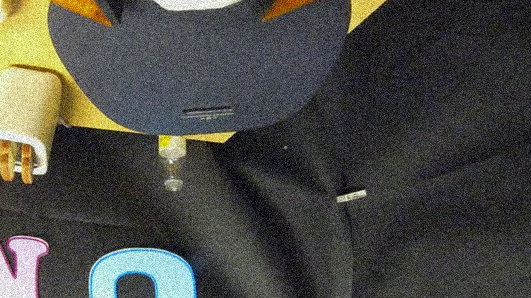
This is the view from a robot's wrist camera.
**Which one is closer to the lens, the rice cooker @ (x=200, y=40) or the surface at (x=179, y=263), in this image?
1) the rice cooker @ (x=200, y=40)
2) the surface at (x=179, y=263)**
1

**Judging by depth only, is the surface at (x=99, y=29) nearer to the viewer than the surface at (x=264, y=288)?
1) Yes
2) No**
1

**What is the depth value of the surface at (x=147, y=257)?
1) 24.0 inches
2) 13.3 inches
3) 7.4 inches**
1

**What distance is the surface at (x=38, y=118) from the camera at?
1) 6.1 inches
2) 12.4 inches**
2

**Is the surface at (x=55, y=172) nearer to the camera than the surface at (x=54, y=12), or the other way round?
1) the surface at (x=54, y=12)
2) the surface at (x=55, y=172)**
1

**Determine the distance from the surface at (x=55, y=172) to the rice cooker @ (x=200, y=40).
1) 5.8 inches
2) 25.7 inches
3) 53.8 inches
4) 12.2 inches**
2

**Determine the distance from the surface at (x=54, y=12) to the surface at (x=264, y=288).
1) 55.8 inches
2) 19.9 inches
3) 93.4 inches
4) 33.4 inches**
4

